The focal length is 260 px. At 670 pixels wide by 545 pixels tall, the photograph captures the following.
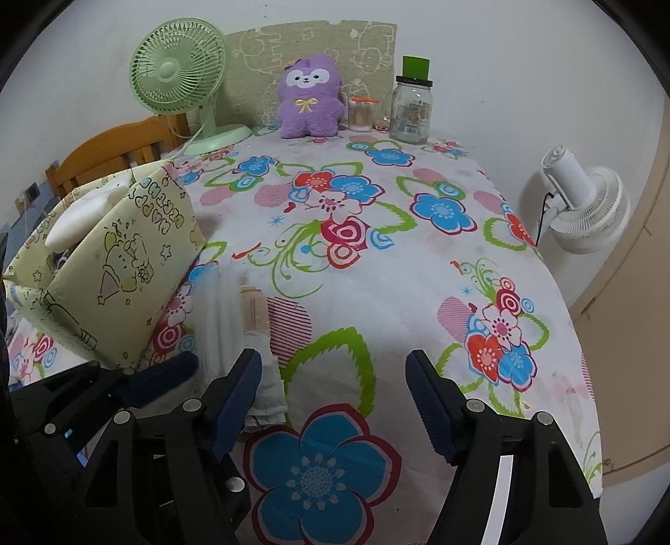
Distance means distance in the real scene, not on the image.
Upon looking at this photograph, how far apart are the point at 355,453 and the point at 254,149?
493 mm

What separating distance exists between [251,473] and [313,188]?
295 millimetres

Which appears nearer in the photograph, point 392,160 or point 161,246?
point 161,246

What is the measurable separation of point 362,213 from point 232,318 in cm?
17.2

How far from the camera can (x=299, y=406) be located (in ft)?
0.457

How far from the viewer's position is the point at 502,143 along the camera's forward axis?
1.643 feet

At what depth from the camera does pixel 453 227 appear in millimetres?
253

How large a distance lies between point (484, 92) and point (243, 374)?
0.727 metres

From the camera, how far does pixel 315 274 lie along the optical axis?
0.208 metres

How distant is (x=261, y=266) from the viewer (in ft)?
0.705

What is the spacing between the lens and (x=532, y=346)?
0.513 feet

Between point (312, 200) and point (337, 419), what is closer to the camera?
point (337, 419)

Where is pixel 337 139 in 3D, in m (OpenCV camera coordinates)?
(0.009, -0.289, 0.446)

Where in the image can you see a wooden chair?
[109,154]

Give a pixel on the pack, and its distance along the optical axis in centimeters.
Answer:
(235, 327), 16.8 centimeters

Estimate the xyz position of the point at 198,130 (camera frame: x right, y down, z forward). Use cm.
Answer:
(-38.6, -45.0, 56.4)

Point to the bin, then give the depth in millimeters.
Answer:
(112,268), 119 millimeters

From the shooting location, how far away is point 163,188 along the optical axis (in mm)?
159

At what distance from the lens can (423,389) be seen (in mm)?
87

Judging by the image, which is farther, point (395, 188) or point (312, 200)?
point (395, 188)
